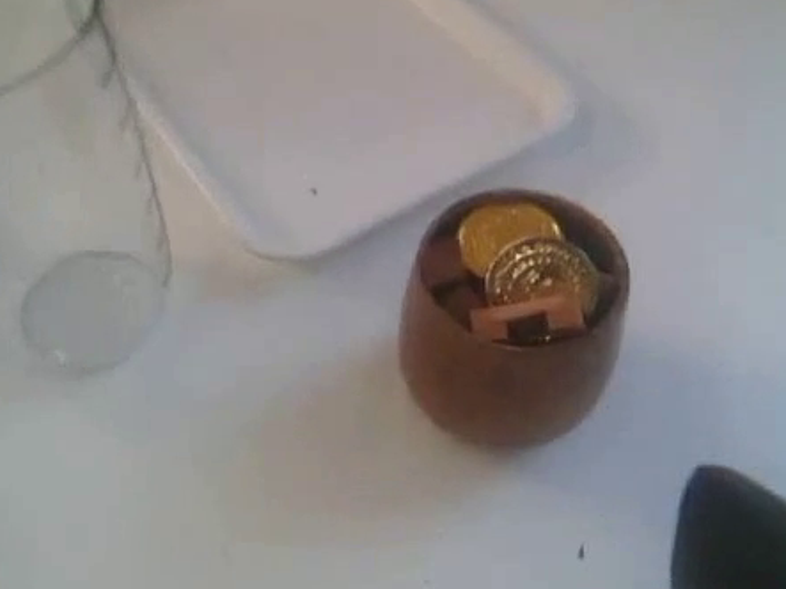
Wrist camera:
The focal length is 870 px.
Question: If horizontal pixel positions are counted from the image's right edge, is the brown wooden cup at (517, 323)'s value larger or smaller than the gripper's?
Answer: smaller

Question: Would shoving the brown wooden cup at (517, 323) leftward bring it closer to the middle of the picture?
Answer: yes

